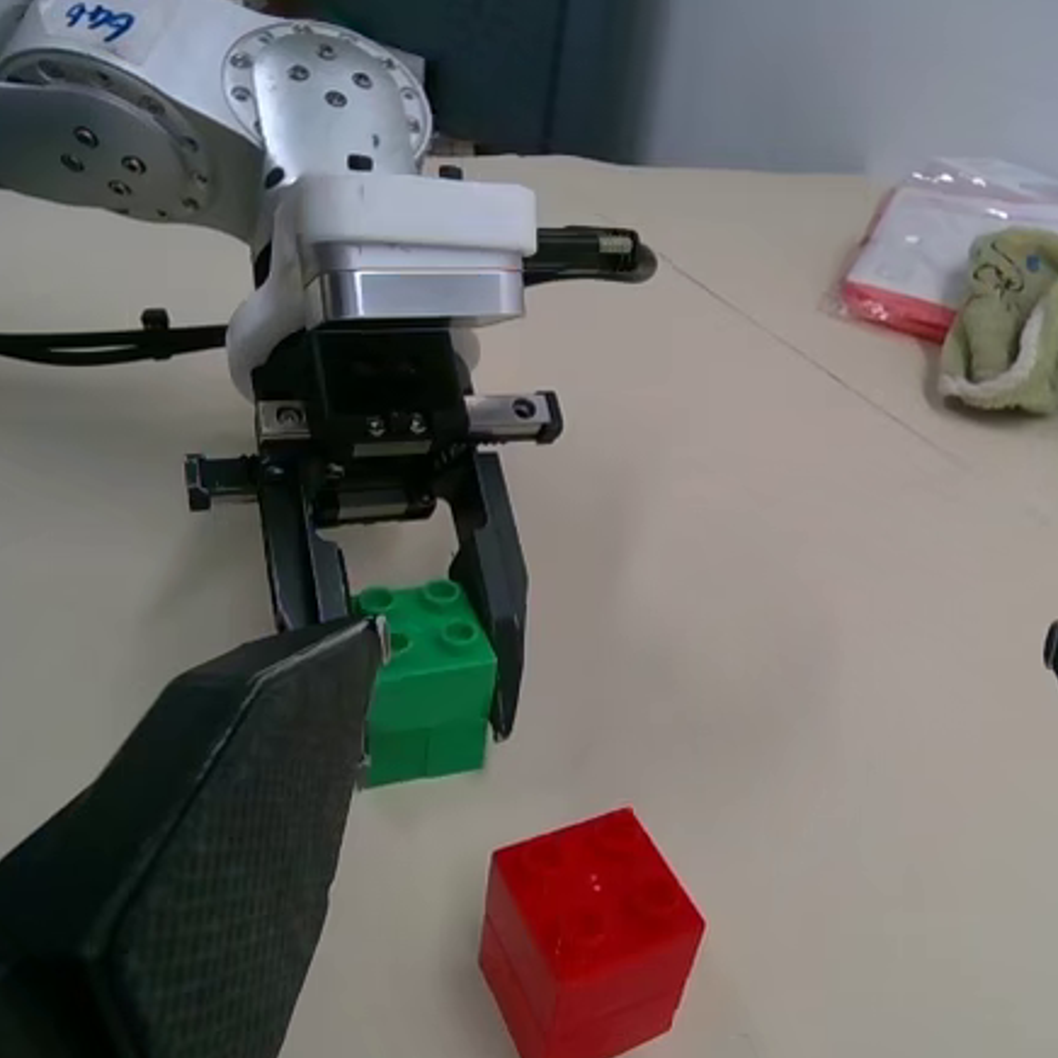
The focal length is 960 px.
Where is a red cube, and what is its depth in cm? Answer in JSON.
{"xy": [590, 942], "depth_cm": 16.8}
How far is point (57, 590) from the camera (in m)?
0.270
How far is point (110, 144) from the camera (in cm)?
24.8
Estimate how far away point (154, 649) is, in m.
0.259
